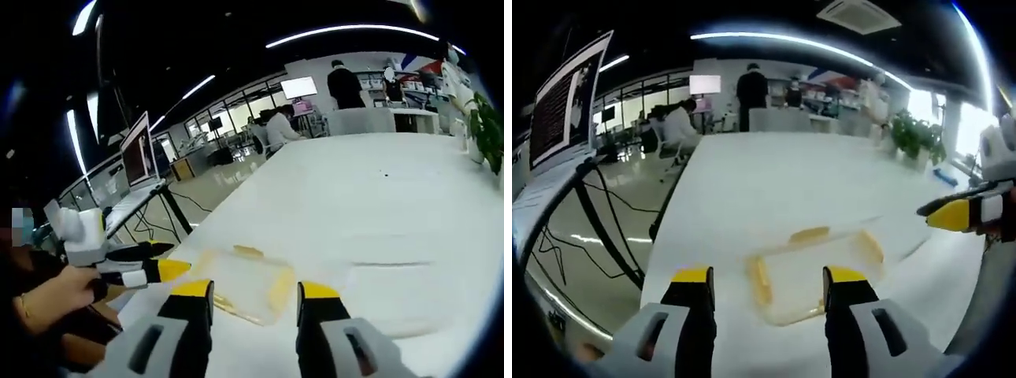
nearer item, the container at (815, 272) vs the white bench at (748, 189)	container
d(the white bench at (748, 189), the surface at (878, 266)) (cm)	30
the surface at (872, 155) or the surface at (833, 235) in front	surface at (833, 235)
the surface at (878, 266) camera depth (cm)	19
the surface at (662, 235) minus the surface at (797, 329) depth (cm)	11
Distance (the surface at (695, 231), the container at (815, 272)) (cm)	20
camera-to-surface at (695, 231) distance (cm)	25
